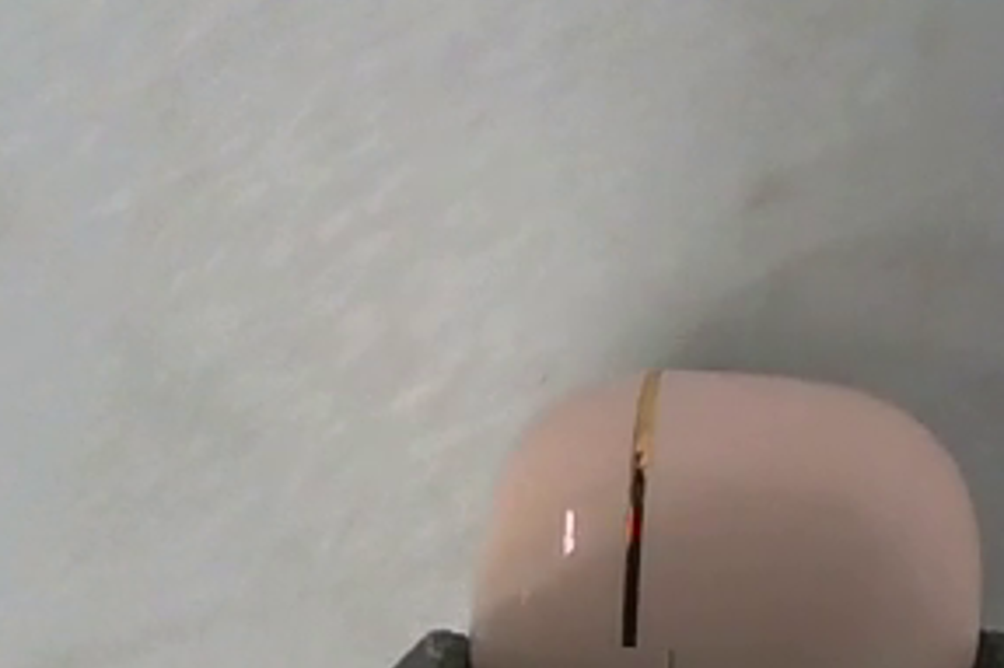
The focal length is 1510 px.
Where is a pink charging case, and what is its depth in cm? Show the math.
Position in the image: (722, 641)
Edge pixels: (474, 633), (970, 664)
Span in pixels = sqrt((970 - 474)**2 + (664 - 633)**2) = 497 px
Physical span ~ 4.2 cm
Distance = focal length * physical span / span in pixels = 1510 * 4.2 / 497 = 12.8 cm
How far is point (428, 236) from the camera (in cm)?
14.3
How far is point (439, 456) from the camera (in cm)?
15.3
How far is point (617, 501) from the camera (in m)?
0.121
